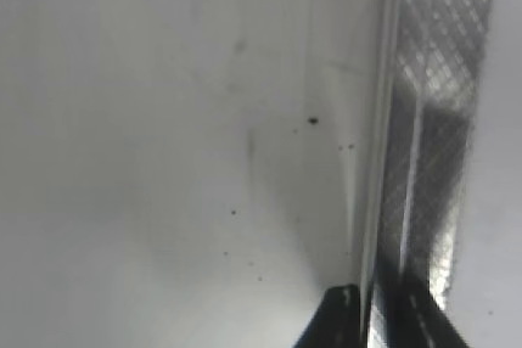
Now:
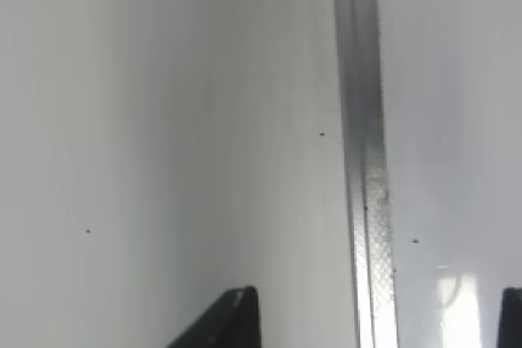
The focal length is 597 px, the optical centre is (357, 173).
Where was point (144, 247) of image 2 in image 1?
out of view
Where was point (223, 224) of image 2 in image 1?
[80, 286]
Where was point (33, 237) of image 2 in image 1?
out of view
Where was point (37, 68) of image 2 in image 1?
out of view
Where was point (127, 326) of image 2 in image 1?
out of view
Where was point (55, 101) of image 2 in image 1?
out of view
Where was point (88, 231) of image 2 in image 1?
out of view
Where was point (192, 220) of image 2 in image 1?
[5, 272]
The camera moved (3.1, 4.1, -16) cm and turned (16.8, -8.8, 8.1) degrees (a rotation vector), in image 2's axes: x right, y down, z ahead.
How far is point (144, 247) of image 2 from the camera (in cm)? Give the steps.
Same point in image 1: out of view, so can't triangulate
Depth by eye: about 27.8 cm
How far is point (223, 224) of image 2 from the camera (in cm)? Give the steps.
Same point in image 1: (80, 286)
Lens distortion: small
Corrected for the turn = (80, 286) rotated by (-16.8, 8.8, -8.1) degrees = (193, 506)
Disparity in y = 506 - 224 = 282 px
Pixels from centre = 506 - 173 = 333 px
Depth = (focal length * move down - pixels from centre * move ahead) / disparity = (597 * 4.1 - 333 * (-16)) / 282 = (2447.7 - (-5328)) / 282 = 7775.7 / 282 = 27.6 cm
